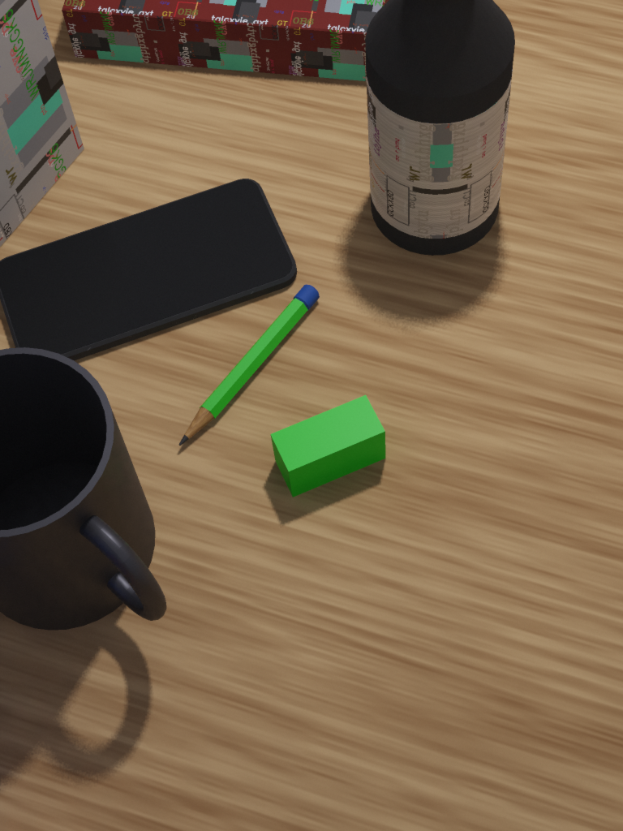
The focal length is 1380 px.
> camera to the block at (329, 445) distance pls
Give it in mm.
about 643 mm
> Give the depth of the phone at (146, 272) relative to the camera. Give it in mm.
about 720 mm
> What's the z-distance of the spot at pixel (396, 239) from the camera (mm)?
about 725 mm
